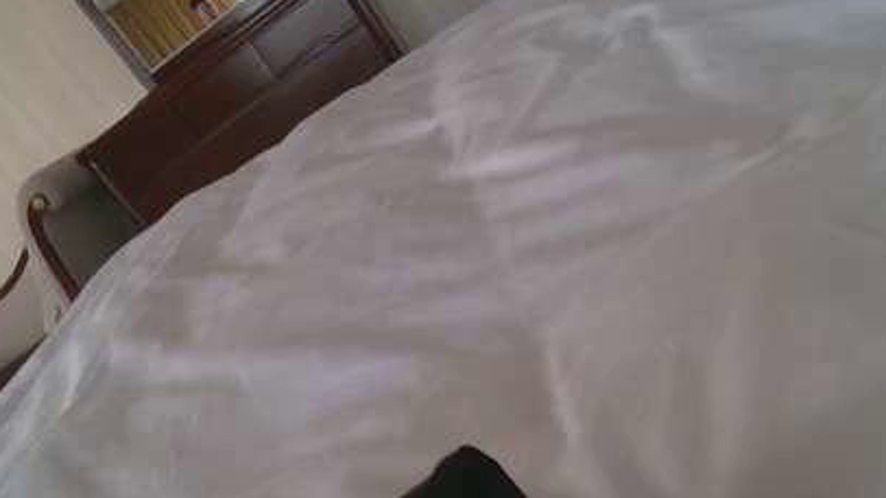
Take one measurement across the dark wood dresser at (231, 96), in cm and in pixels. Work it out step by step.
Real span ≈ 114.4 cm
Opposite edges: (105, 184), (367, 2)
Span in the image = sqrt((367 - 105)^2 + (184 - 2)^2) = 319 px
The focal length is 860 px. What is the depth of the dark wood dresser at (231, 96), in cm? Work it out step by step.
Depth = focal length * real span / span in the image = 860 * 114.4 / 319 = 308.4 cm
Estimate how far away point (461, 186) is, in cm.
57.4
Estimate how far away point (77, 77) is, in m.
3.366
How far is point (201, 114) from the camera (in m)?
3.004
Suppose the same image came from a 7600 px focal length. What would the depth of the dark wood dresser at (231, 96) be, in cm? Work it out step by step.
Depth = focal length * real span / span in the image = 7600 * 114.4 / 319 = 2725.5 cm
